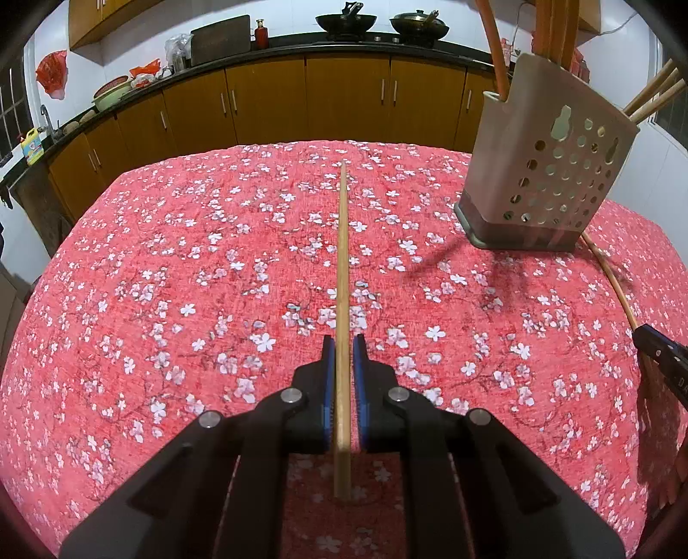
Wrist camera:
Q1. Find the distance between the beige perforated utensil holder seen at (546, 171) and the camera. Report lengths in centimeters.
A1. 12.1

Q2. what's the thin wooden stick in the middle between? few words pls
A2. the two gripper fingers

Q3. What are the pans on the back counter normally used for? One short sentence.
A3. They are used for cooking food.

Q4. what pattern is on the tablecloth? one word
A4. Floral

